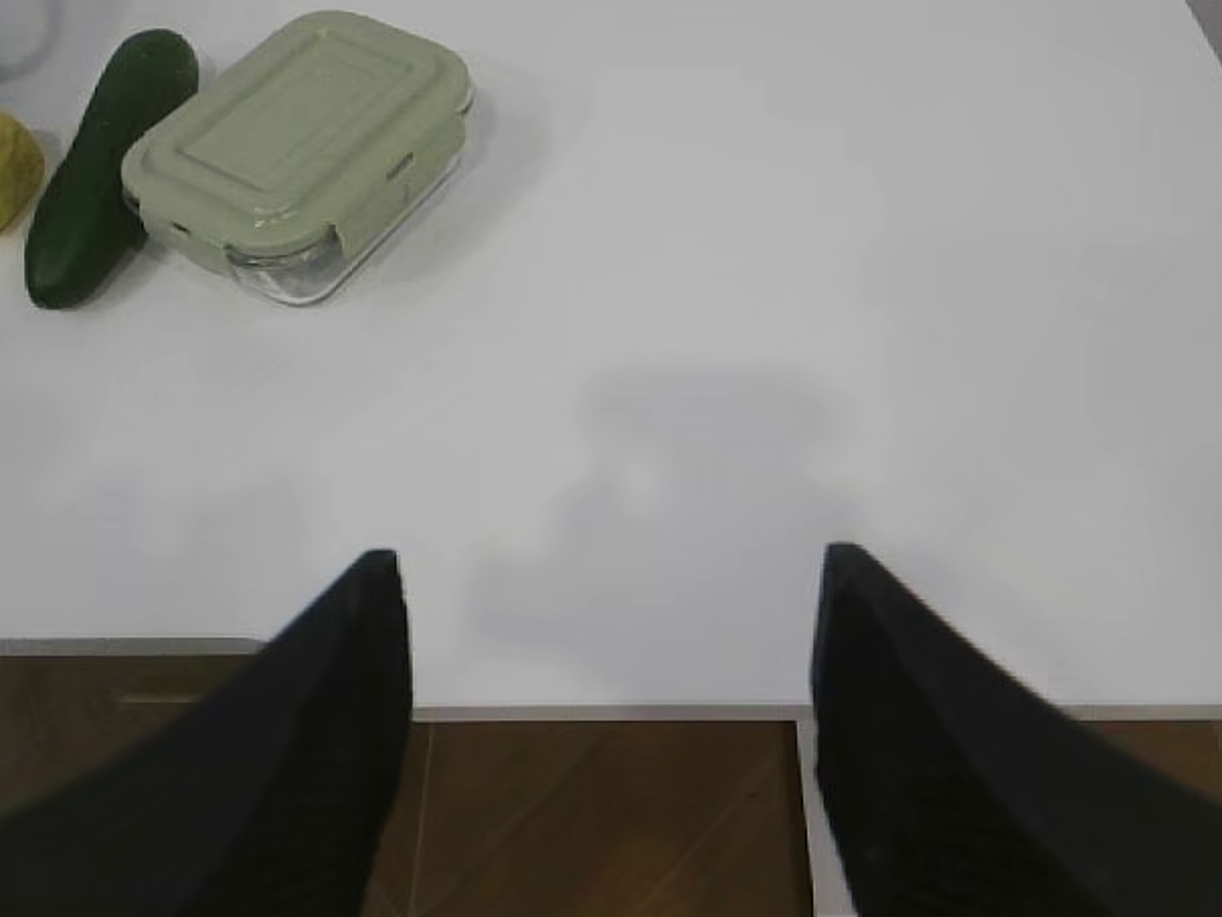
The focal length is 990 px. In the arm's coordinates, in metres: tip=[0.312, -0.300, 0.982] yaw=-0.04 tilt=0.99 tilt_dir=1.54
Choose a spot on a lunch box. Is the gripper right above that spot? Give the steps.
Lunch box: pixel (298, 144)
Going straight down, the gripper lands at: (613, 871)
Offset right in the image ≈ -0.124 m
Offset up in the image ≈ 0.270 m
Image right, in the arm's axes = (cos(yaw), sin(yaw)) = (cos(-0.04), sin(-0.04)) = (0.999, -0.040)
Image up, in the arm's axes = (-sin(yaw), cos(yaw)) = (0.040, 0.999)
Move = offset right × image right + offset up × image up = -0.124 × (0.999, -0.040) + 0.270 × (0.040, 0.999) = (-0.113, 0.275) m
New position = tip + move = (0.312, -0.300) + (-0.113, 0.275) = (0.199, -0.025) m
Length of the move = √((-0.113)² + 0.275²) = 0.297 m
Lined up (within 0.02 m)? 0.297 ≥ 0.02, so no
